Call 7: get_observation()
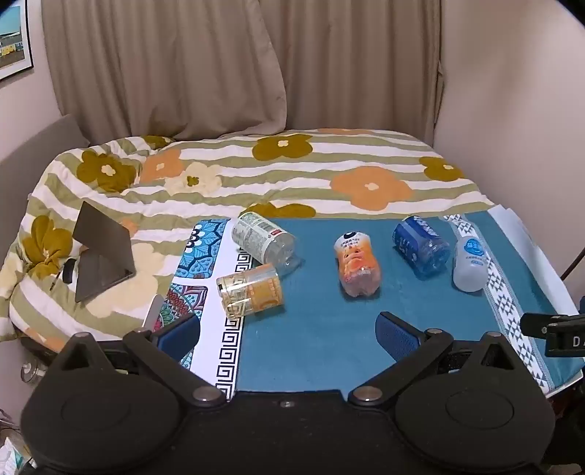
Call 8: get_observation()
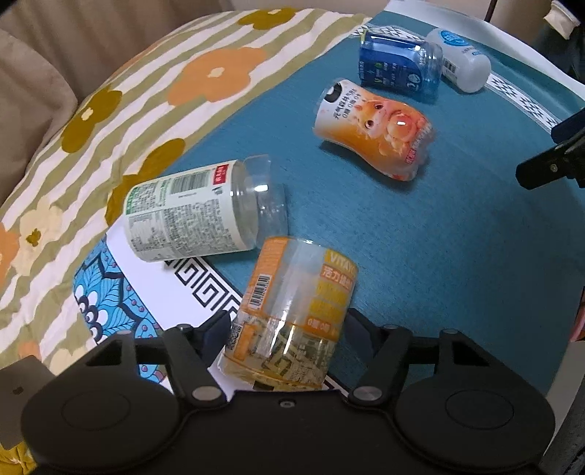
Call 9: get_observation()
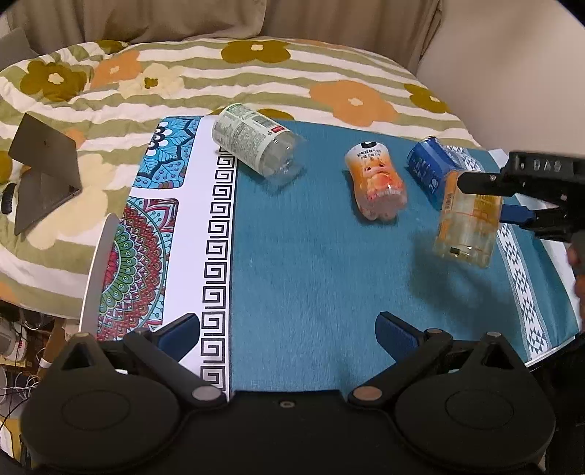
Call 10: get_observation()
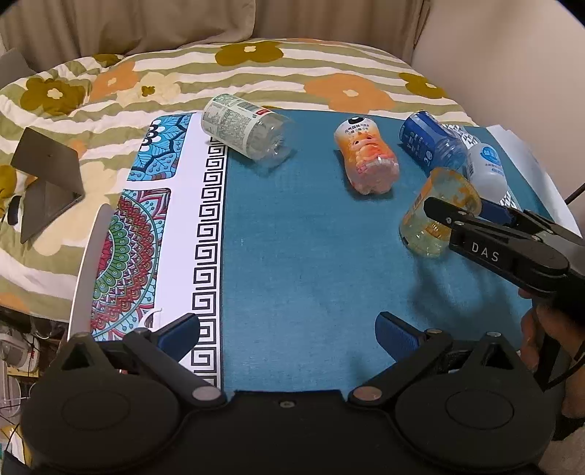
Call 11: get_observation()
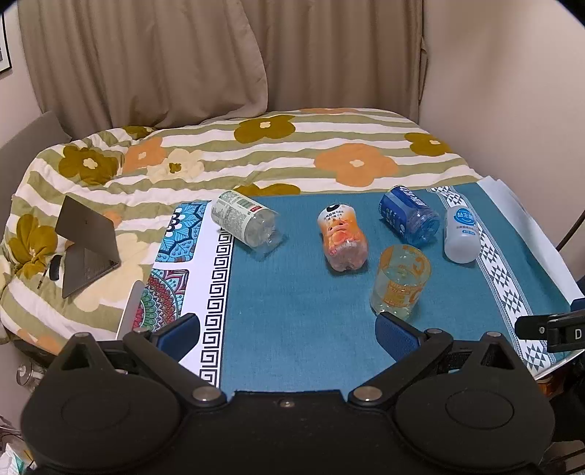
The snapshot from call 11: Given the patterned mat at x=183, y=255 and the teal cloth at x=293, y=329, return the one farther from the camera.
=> Farther: the patterned mat
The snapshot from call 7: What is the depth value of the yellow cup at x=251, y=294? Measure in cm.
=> Somewhere near 34 centimetres.
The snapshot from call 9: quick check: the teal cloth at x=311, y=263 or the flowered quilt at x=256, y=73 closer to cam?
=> The teal cloth is in front.
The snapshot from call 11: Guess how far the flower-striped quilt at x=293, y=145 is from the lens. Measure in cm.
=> Looks like 99 centimetres.
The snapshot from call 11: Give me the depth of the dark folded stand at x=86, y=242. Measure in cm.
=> The depth is 59 centimetres.
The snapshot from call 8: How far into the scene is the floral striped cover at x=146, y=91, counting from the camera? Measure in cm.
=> I'd say 62 centimetres.
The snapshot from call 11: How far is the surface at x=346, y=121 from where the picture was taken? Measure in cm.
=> Approximately 111 centimetres.
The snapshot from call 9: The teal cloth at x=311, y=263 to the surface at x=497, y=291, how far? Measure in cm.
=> Roughly 27 centimetres in a straight line.
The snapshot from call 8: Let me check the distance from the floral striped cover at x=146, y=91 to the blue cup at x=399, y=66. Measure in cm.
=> That's roughly 72 centimetres.
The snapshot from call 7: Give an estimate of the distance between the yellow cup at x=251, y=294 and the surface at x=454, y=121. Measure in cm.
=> Just about 140 centimetres.
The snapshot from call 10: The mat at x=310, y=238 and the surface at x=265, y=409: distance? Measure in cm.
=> It comes to 22 centimetres.
